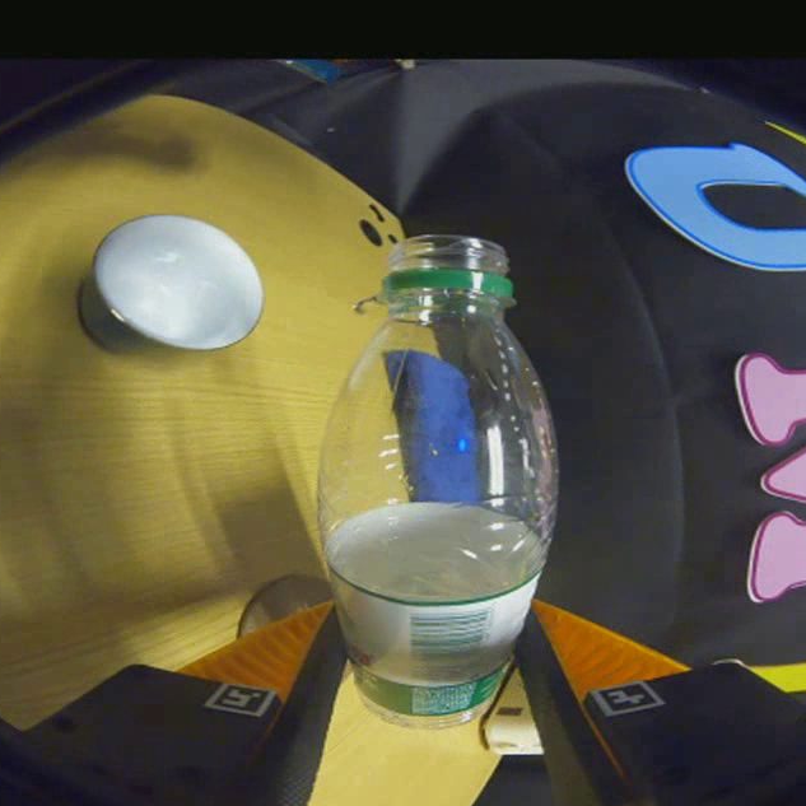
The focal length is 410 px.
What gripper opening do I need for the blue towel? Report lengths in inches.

I'd say 0.6 inches.

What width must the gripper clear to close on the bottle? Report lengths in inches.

I'd estimate 2.3 inches.

